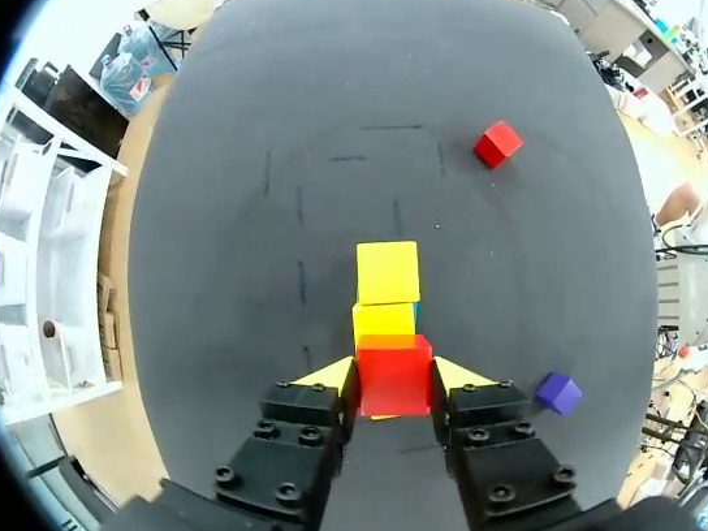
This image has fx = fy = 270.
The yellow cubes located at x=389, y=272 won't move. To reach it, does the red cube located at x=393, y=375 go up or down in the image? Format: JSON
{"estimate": "up"}

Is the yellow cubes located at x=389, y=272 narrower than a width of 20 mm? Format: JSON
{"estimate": false}

